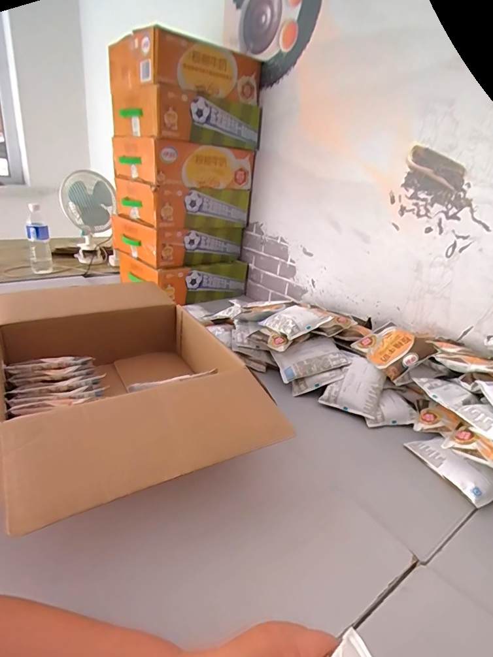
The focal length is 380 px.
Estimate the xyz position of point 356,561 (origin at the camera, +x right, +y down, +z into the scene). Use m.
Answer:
(0.118, 0.250, 0.406)

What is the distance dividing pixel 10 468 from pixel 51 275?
1.180m

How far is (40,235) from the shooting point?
1.296 m

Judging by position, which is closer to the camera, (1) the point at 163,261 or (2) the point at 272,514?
(2) the point at 272,514

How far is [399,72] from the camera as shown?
710mm

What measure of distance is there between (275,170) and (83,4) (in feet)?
3.088

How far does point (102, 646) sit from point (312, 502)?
0.278m

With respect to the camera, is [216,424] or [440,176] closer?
[216,424]

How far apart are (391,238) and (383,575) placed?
62.1 centimetres

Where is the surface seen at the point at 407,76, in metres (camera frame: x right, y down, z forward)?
(0.297, -0.466, 0.698)

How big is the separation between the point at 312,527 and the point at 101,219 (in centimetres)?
141.2

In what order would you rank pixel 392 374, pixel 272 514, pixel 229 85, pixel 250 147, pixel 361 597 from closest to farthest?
pixel 361 597 < pixel 272 514 < pixel 392 374 < pixel 229 85 < pixel 250 147

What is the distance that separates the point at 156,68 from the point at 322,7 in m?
0.371

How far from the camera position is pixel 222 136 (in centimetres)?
97.1

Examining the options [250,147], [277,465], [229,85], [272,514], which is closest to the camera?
[272,514]

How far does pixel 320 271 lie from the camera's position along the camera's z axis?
96.8cm

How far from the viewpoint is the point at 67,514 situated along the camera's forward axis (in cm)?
33.6

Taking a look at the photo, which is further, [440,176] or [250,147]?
[250,147]

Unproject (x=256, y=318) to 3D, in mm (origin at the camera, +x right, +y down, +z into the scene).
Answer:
(22, -22, 817)

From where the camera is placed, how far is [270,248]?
1093 millimetres

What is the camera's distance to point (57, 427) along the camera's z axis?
0.397 m

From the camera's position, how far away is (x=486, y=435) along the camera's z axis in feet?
1.656

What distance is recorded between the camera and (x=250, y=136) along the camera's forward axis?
3.333 feet
